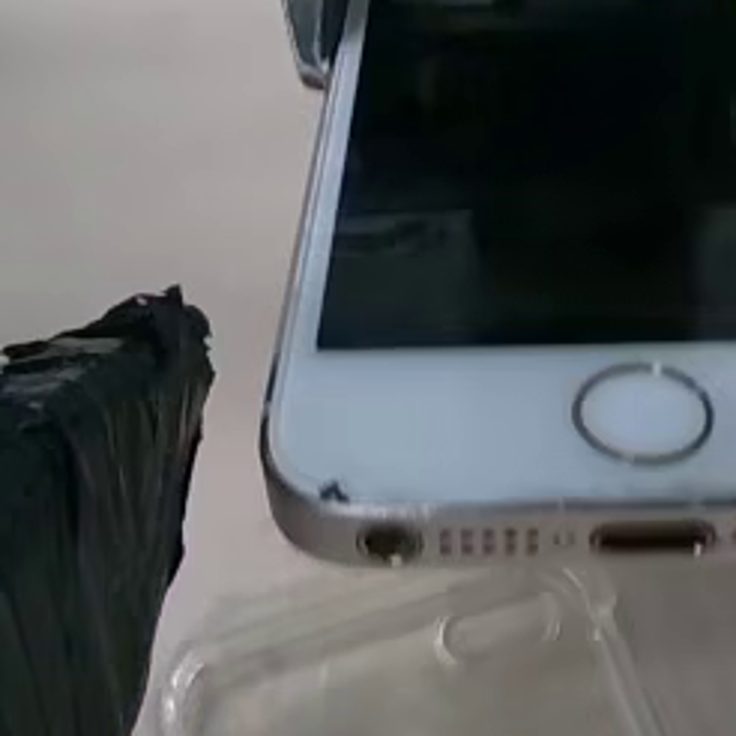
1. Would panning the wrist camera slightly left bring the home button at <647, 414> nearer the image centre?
no
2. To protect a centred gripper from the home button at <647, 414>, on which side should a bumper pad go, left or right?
right
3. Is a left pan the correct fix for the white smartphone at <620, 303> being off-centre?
no
